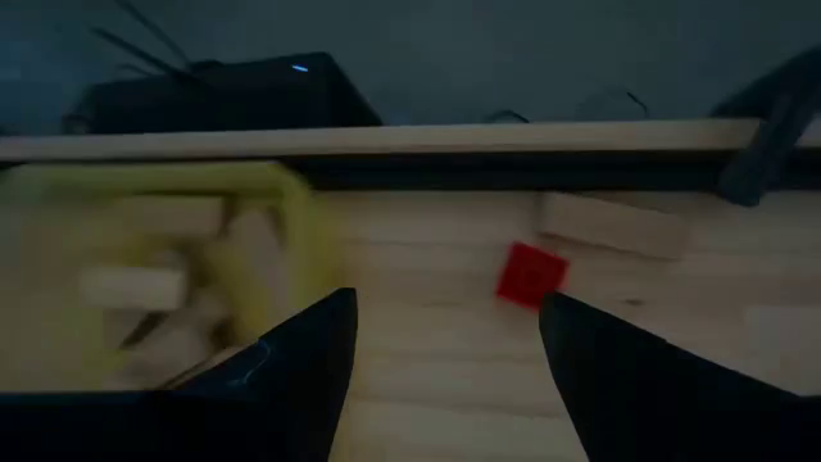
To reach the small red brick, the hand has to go right.
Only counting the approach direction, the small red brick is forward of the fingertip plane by 4.5 in.
